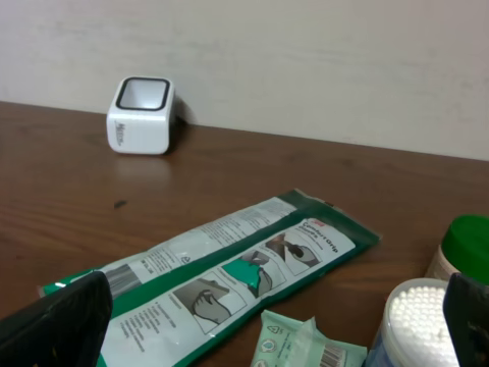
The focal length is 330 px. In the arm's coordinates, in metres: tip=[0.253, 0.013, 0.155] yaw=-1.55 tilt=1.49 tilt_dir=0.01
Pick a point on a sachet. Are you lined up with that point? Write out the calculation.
Sachet: pixel (310, 348)
Spot straight below the gripper: below the picture
Error right in the picture ≈ 0.035 m
Error up in the picture ≈ 0.082 m
Picture right, in the arm's axes = (cos(yaw), sin(yaw)) = (cos(-1.55), sin(-1.55)) = (0.021, -1.000)
Picture up, in the arm's axes = (-sin(yaw), cos(yaw)) = (1.000, 0.021)
Move = error right × picture right + error up × picture up = 0.035 × (0.021, -1.000) + 0.082 × (1.000, 0.021) = (0.083, -0.033) m
Goal = tip + move = (0.253, 0.013) + (0.083, -0.033) = (0.336, -0.020) m
Distance to move = √(0.083² + (-0.033)²) = 0.089 m
Lined up (within 0.02 m)? 0.089 ≥ 0.02, so no
